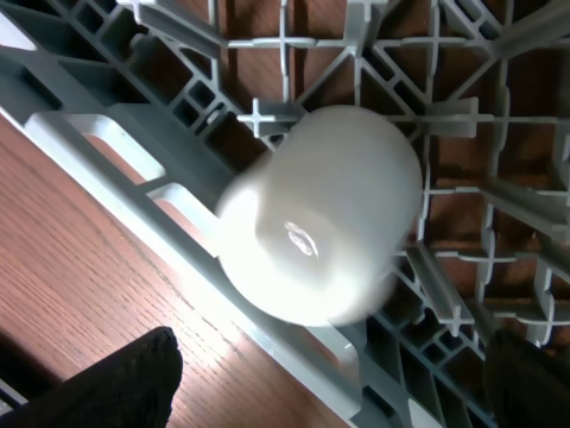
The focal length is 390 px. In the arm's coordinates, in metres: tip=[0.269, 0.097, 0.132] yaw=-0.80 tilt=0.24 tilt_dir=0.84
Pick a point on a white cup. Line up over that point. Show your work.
White cup: pixel (317, 209)
Going straight down, the gripper lands at: (326, 288)
Error right in the picture ≈ -0.004 m
Error up in the picture ≈ 0.028 m
Picture right, in the arm's axes = (cos(yaw), sin(yaw)) = (cos(-0.80), sin(-0.80)) = (0.697, -0.717)
Picture up, in the arm's axes = (-sin(yaw), cos(yaw)) = (0.717, 0.697)
Move = error right · picture right + error up · picture up = -0.004 · (0.697, -0.717) + 0.028 · (0.717, 0.697) = (0.017, 0.022) m
New position = tip + move = (0.269, 0.097) + (0.017, 0.022) = (0.286, 0.119) m
Length of the move = √(0.017² + 0.022²) = 0.028 m
Already lined up (within 0.02 m)? 0.028 ≥ 0.02, so no
